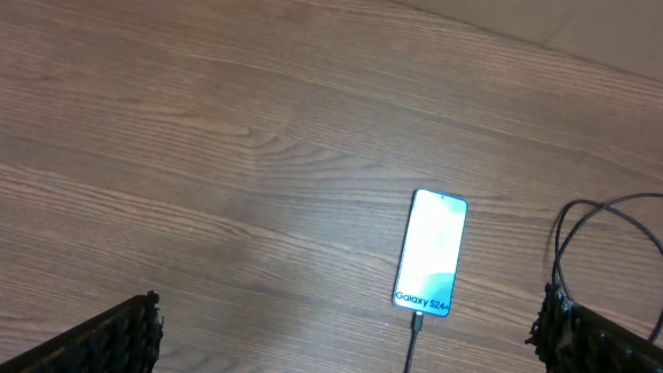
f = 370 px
Question: So how far away from us is the surface at (642,160) in this picture in centimeters?
Answer: 55.9

Question: In this picture, how far from the camera is the surface at (560,15) in centimeters?
Answer: 51.4

Question: depth check: the surface at (454,159) beyond the surface at (174,300)?
Answer: Yep.

Question: From where this photo was taken, how far away is the surface at (4,290) in centimeters?
Answer: 43.1

Question: How far away from the viewer does the surface at (628,260) sit in centimeters?
Answer: 52.4

Question: What's the depth to the surface at (404,32) in centimeters?
Answer: 55.5

